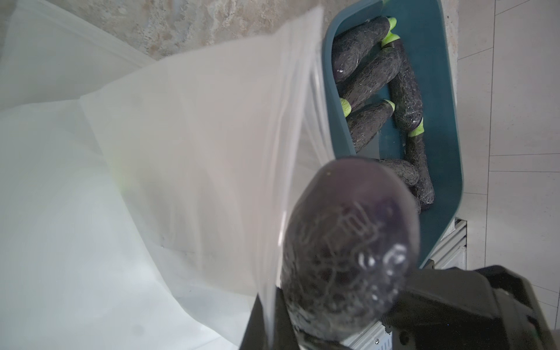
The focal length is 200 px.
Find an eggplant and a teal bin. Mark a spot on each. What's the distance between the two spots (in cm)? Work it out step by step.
Eggplant: at (366, 120), depth ≈ 29.3 cm
Teal bin: at (421, 27), depth ≈ 29.5 cm
Gap across the image ≈ 15.7 cm
Depth gap = 29.5 − 29.3 = 0.2 cm
Straight-line distance = √(gap across the image² + depth gap²) = √(15.7² + 0.2²) = 15.7 cm
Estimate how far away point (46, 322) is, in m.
0.15
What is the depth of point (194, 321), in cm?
20.9
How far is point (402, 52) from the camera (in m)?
0.32
